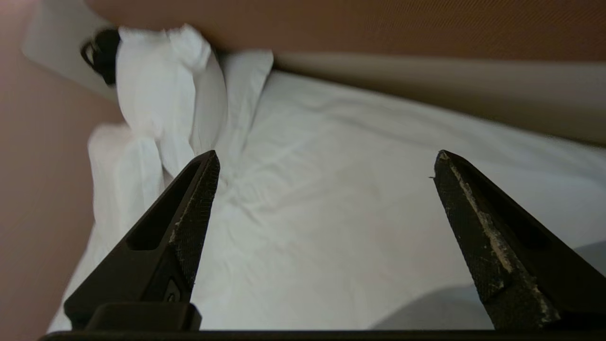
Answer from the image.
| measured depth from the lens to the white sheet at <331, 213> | 641 mm |
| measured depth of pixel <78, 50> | 1693 mm |
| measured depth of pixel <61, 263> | 1951 mm |
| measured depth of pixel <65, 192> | 1863 mm |
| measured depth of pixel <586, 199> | 385 mm |
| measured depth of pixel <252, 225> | 790 mm |
